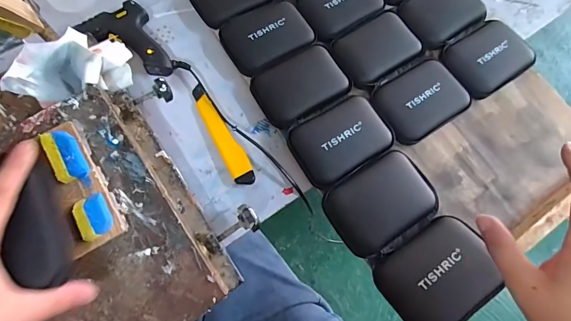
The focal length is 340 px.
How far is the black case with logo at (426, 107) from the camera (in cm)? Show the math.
Opposite edges: (387, 123), (455, 77)
Real size: about 11.9 cm
Size in the image = sqrt((455 - 387)^2 + (123 - 77)^2) = 82 px
Distance = focal length * real size / size in the image = 340 * 11.9 / 82 = 49.3 cm
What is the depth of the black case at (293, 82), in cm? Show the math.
Opposite edges: (260, 108), (336, 64)
Real size: about 13.0 cm
Size in the image = sqrt((336 - 260)^2 + (108 - 64)^2) = 88 px
Distance = focal length * real size / size in the image = 340 * 13.0 / 88 = 50.2 cm
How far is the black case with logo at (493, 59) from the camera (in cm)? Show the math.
Opposite edges: (457, 79), (520, 36)
Real size: about 11.9 cm
Size in the image = sqrt((520 - 457)^2 + (79 - 36)^2) = 76 px
Distance = focal length * real size / size in the image = 340 * 11.9 / 76 = 53.2 cm
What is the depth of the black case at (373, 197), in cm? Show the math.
Opposite edges: (337, 232), (421, 172)
Real size: about 13.3 cm
Size in the image = sqrt((421 - 337)^2 + (232 - 172)^2) = 103 px
Distance = focal length * real size / size in the image = 340 * 13.3 / 103 = 43.9 cm
